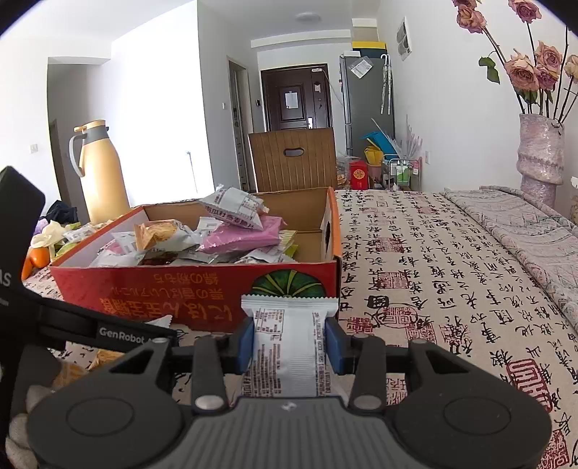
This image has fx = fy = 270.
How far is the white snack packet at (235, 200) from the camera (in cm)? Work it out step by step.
Real size ≈ 3.1 cm
Opposite edges: (228, 222), (239, 189)
Apparent size = √((239 − 228)² + (222 − 189)²) = 35 px
Distance = focal length × real size ÷ apparent size = 270 × 3.1 ÷ 35 = 23.9 cm
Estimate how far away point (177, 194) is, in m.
2.828
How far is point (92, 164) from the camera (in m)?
0.556
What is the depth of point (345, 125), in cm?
267.9
